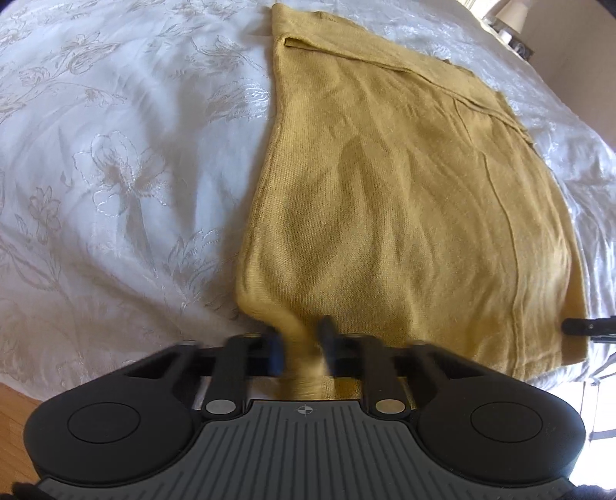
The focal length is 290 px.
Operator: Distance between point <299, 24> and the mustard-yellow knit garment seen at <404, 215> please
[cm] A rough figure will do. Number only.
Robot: 28
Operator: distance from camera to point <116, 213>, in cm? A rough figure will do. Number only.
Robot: 13
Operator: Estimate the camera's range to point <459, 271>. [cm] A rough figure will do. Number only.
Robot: 17
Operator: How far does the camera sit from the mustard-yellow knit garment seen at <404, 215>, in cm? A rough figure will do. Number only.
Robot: 17
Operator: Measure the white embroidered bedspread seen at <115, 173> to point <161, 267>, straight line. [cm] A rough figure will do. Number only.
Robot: 6
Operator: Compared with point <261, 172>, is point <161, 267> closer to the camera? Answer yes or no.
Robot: yes
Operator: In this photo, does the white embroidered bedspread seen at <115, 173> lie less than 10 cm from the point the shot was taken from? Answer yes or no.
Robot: no
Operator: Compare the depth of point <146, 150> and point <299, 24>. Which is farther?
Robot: point <299, 24>
